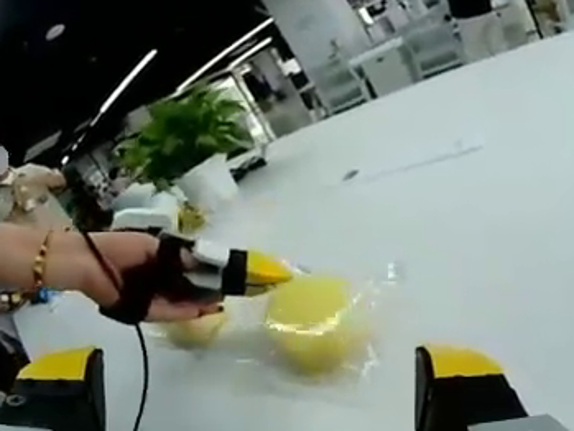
Where in the image do you see a round yellow block, and how far from the camera (in centimetres)? If something is missing from the image, reply 'skip'.
Answer: [310, 313], 29.0cm
Find the distance between the potted plant and the camera. Reply in plain English. If something is missing from the image, reply 'skip'.
Answer: The potted plant has a depth from the camera of 84.4cm.
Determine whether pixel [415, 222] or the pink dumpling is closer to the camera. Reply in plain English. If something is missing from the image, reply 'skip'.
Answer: skip
